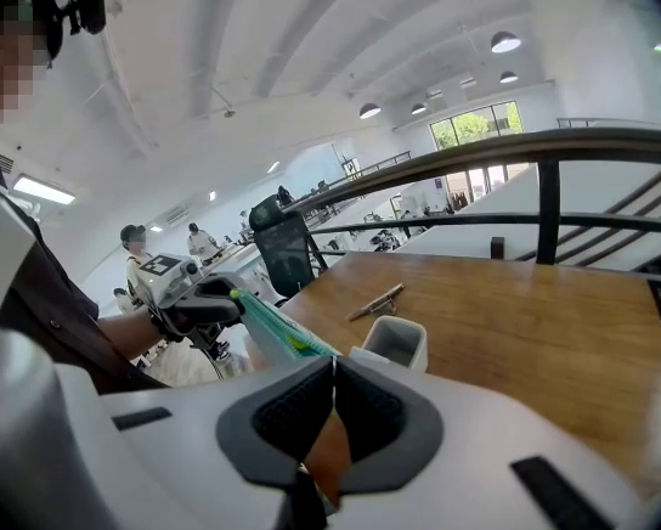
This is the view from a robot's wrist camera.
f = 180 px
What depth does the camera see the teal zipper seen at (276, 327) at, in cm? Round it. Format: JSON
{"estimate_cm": 18}

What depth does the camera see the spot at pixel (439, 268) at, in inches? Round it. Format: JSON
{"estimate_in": 19}

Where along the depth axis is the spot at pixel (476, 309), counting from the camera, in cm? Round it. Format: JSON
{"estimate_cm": 32}

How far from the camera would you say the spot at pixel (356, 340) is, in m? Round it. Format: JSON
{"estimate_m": 0.41}

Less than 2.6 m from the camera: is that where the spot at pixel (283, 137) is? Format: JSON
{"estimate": false}

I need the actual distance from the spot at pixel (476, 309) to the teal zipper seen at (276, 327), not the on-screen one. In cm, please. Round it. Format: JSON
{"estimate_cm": 39}

